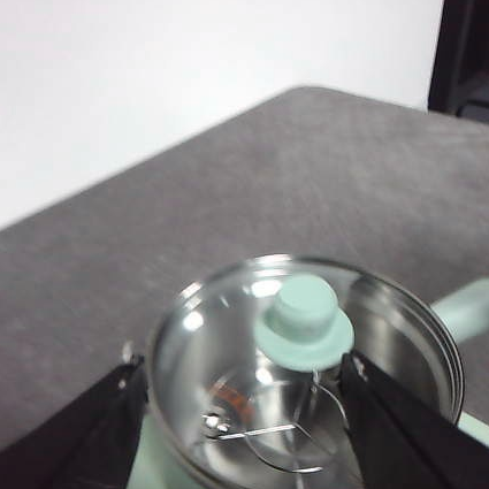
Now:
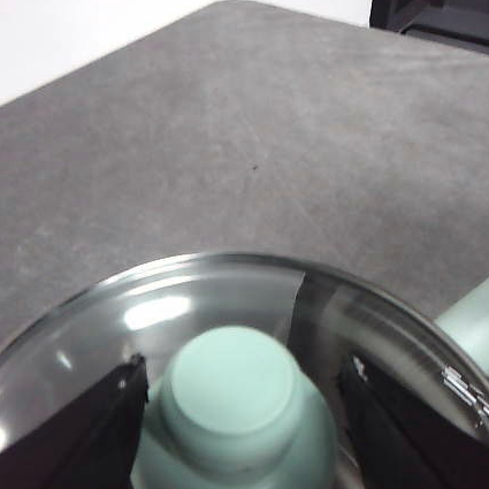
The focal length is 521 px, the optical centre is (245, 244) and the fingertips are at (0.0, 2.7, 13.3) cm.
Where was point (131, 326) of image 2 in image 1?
[254, 293]
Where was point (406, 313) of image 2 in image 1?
[405, 293]
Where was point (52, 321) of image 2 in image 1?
[217, 279]
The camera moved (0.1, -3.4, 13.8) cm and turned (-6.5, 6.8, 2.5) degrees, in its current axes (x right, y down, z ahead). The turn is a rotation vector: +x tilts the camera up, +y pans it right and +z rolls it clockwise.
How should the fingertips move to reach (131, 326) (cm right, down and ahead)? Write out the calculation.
Same point in image 1: (254, 293)
Lens distortion: small
Without the rotation = (254, 293) rotated by (6.5, -6.8, -2.5) degrees = (193, 235)
Parallax in y = 235 - 326 = -91 px
Pixels from centre = 235 - 244 = -9 px
Depth = (focal length * move down - pixels from centre * move ahead) / parallax = (521 * (-3.4) - (-9) * 13.8) / (-91) = (-1771.4 - (-124.2)) / (-91) = -1647.2 / (-91) = 18.1 cm
Right of the camera = (x - centre x) * depth / focal length = (131 - 245) * 18.1 / 521 = -4.0 cm
Down from the camera = (y - centre y) * depth / focal length = (326 - 244) * 18.1 / 521 = 2.8 cm
Offset = (right, down, depth) - fingertips = (-4.0, 2.8, 18.1) - (0.0, 2.7, 13.3) = (-4.0, 0.1, 4.8) cm
Would the fingertips close on that exact spot? no
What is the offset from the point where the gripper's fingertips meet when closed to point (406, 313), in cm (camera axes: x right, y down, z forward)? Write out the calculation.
Same point in image 1: (405, 293)
Lens distortion: small
Without the rotation = (405, 293) rotated by (6.5, -6.8, -2.5) degrees = (340, 228)
Parallax in y = 228 - 313 = -85 px
Pixels from centre = 228 - 244 = -16 px
Depth = (focal length * move down - pixels from centre * move ahead) / parallax = (521 * (-3.4) - (-16) * 13.8) / (-85) = (-1771.4 - (-220.8)) / (-85) = -1550.6 / (-85) = 18.2 cm
Right of the camera = (x - centre x) * depth / focal length = (406 - 245) * 18.2 / 521 = 5.6 cm
Down from the camera = (y - centre y) * depth / focal length = (313 - 244) * 18.2 / 521 = 2.4 cm
Offset = (right, down, depth) - fingertips = (5.6, 2.4, 18.2) - (0.0, 2.7, 13.3) = (5.6, -0.3, 4.9) cm
Would the fingertips close on that exact spot? no
